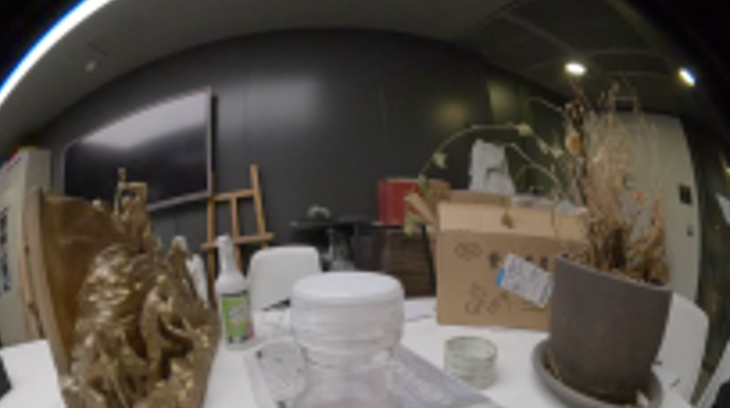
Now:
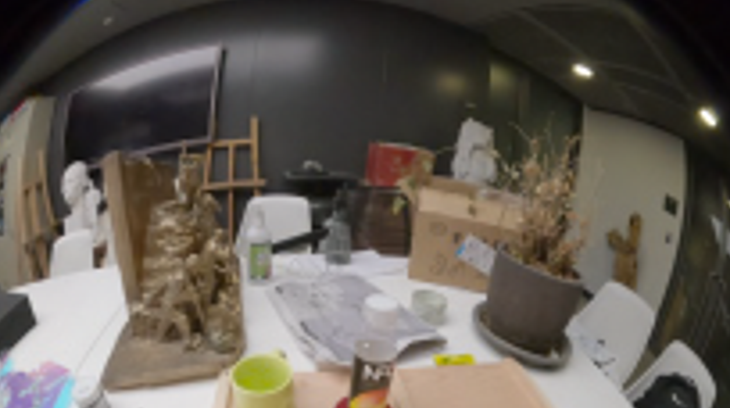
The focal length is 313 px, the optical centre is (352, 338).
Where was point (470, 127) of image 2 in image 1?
[480, 149]
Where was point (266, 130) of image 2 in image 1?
[268, 180]
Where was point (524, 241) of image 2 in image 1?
[592, 240]
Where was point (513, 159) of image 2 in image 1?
[529, 181]
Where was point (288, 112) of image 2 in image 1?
[288, 158]
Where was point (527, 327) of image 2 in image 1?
[616, 369]
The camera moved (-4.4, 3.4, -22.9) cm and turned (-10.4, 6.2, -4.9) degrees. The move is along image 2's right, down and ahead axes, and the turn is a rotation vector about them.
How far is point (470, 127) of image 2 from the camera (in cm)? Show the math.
In image 1: (480, 149)
Lens distortion: too large to triangulate
Depth by eye ≈ 178.3 cm
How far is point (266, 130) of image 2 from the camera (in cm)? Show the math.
In image 1: (268, 180)
Lens distortion: too large to triangulate
Depth by eye ≈ 186.7 cm
